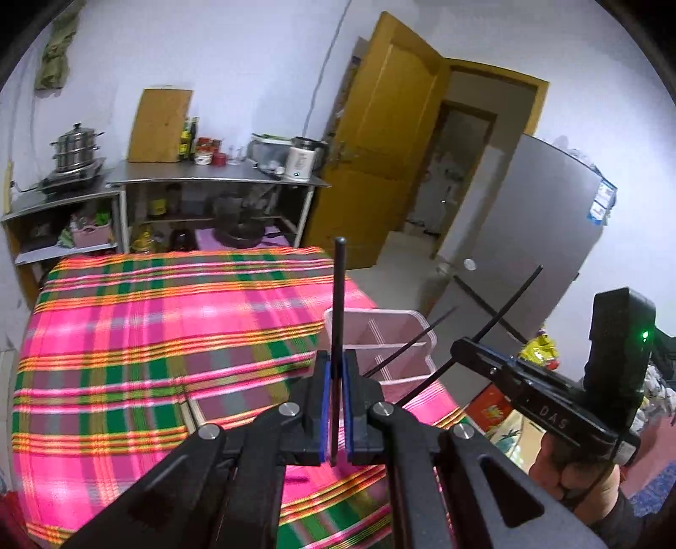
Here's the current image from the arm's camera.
Prompt: Find the distance between the spot at pixel (377, 233) and the spot at pixel (469, 253).
A) 51 centimeters B) 110 centimeters C) 161 centimeters D) 75 centimeters
Response: B) 110 centimeters

Prompt: Find the distance between the spot at pixel (278, 235) and the spot at pixel (282, 101).
A) 41 centimeters B) 19 centimeters C) 196 centimeters D) 89 centimeters
Response: D) 89 centimeters

Prompt: Find the distance between the spot at pixel (502, 133) and the spot at pixel (251, 210).
A) 187 centimeters B) 263 centimeters C) 132 centimeters D) 94 centimeters
Response: B) 263 centimeters

Prompt: Is it the case that the spot at pixel (377, 233) lies farther from the camera than the spot at pixel (282, 101)?
A) No B) Yes
Response: B) Yes

